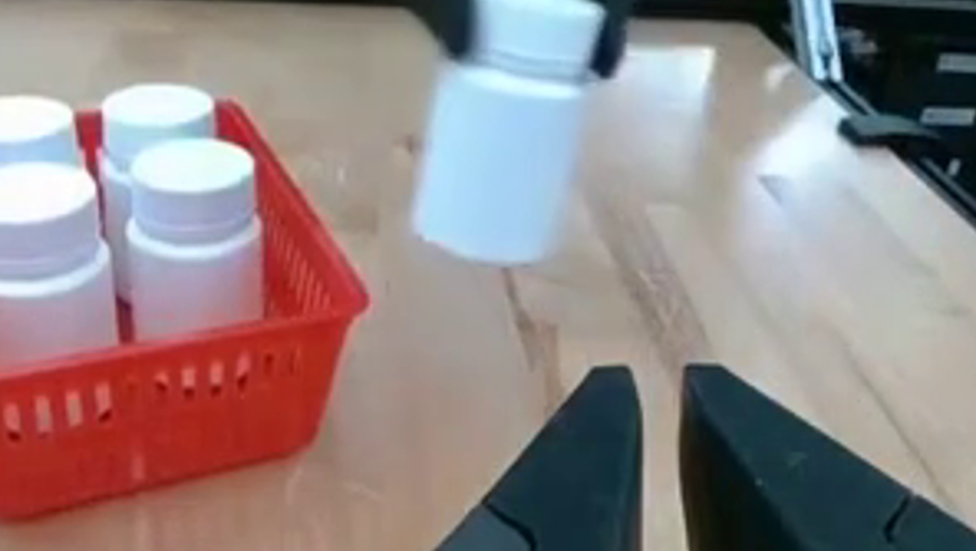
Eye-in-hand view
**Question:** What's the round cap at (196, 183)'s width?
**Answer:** The round cap at (196, 183): about 3.2 cm.

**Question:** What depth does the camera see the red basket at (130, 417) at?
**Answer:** It's about 27.8 cm away.

